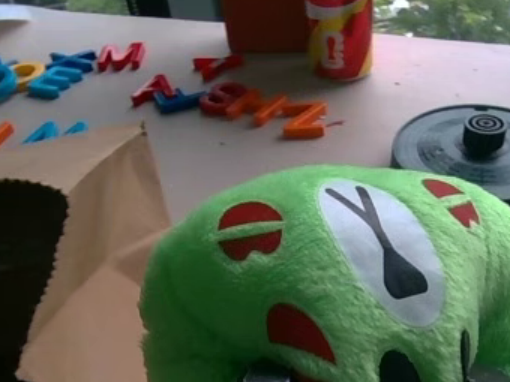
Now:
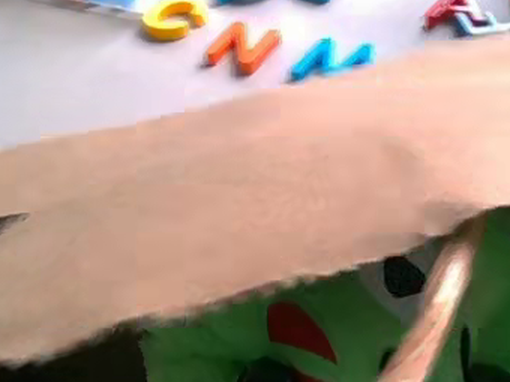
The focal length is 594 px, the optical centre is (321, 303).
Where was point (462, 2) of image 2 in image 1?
[159, 83]
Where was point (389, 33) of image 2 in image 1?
[103, 112]
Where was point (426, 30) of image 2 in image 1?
[133, 107]
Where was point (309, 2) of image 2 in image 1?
[43, 99]
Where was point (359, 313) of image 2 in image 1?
moved
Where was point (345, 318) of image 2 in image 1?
moved
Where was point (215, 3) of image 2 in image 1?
out of view
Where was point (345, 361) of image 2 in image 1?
moved
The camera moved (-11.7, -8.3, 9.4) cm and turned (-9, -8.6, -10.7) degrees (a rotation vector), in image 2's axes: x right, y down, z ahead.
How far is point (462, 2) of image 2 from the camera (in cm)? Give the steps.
In image 1: (159, 83)
Lens distortion: small
Corrected for the turn = (159, 83) rotated by (9, 8.6, 10.7) degrees = (297, -43)
Shift in x = 297 - 462 = -165 px
Pixels from centre = 297 - 321 = -24 px
Depth = (focal length · move right - pixels from centre · move ahead) / shift = (594 · (-11.7) - (-24) · 9.4) / (-165) = (-6949.8 - (-225.6)) / (-165) = -6724.2 / (-165) = 40.8 cm
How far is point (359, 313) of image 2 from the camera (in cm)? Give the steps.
In image 1: it moved, so can't triangulate
Estimated depth ≈ 8.6 cm
